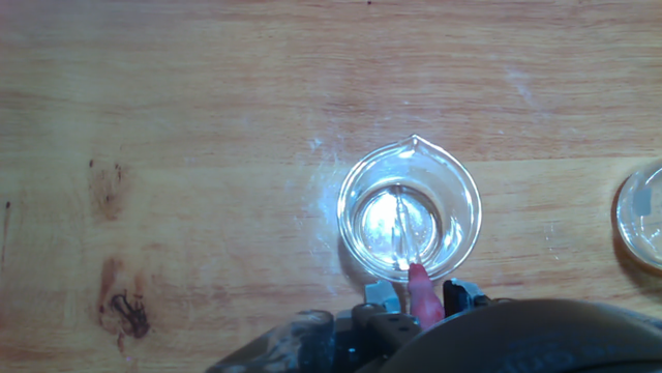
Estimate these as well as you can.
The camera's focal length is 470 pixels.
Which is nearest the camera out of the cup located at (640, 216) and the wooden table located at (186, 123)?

cup

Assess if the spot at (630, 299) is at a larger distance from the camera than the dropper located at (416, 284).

Yes

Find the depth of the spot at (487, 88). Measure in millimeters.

334

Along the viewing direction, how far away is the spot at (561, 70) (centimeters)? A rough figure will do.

33

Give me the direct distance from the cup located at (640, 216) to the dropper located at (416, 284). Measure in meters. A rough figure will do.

0.17

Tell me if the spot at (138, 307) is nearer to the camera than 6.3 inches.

No

